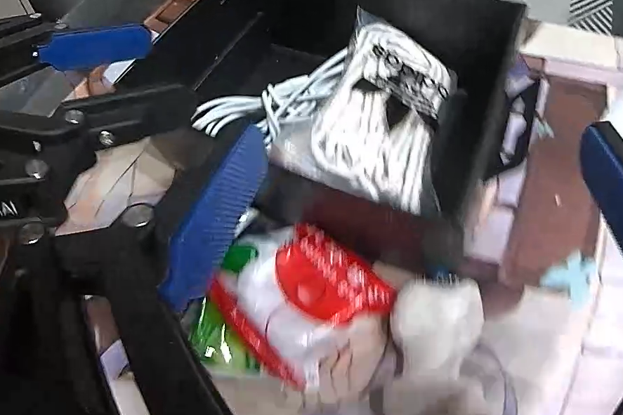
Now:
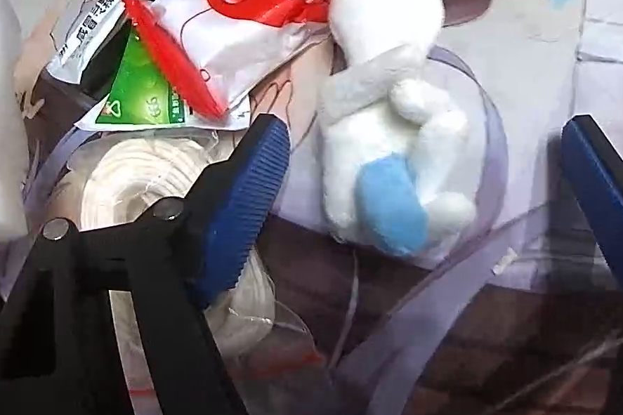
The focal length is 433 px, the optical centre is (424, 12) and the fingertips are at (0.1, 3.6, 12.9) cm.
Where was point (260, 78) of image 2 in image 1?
[327, 355]
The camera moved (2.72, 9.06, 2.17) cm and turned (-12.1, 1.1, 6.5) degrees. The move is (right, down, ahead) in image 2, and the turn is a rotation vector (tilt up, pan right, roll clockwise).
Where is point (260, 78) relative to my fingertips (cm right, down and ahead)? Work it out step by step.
Same point in image 1: (327, 355)
Lens distortion: too large to triangulate
Depth ≈ 13.6 cm
Right of the camera ≈ -5.5 cm
Down from the camera ≈ 2.2 cm
Offset = (right, down, depth) - fingertips = (-5.5, 2.2, 13.6) - (0.1, 3.6, 12.9) = (-5.6, -1.4, 0.7) cm
Between the fingers? no
